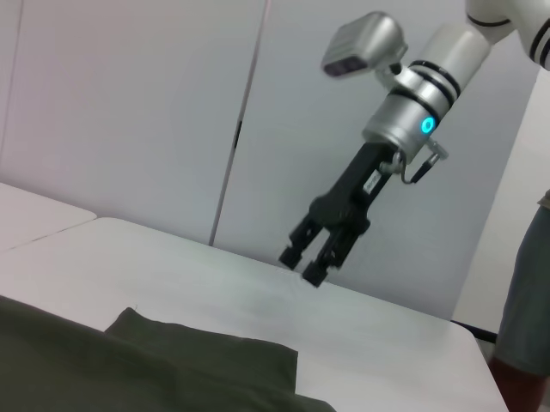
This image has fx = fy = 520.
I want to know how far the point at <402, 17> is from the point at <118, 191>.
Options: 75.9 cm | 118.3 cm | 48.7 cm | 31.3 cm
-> 48.7 cm
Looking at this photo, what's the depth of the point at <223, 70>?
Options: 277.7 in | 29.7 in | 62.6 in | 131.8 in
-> 29.7 in
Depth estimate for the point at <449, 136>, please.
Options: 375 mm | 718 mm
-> 718 mm
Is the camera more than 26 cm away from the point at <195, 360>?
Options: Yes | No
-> Yes
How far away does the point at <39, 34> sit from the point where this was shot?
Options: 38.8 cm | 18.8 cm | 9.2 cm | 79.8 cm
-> 79.8 cm
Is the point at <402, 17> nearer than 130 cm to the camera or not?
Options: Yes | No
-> Yes
